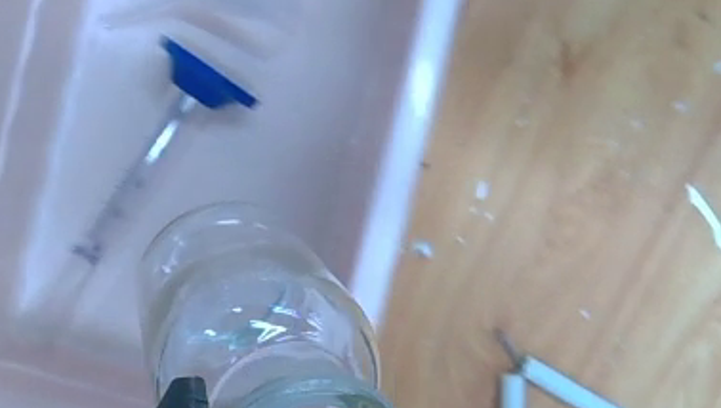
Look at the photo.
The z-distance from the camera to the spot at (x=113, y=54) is 43 cm.
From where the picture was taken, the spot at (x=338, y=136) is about 43 cm away.
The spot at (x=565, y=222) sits 43 cm from the camera.
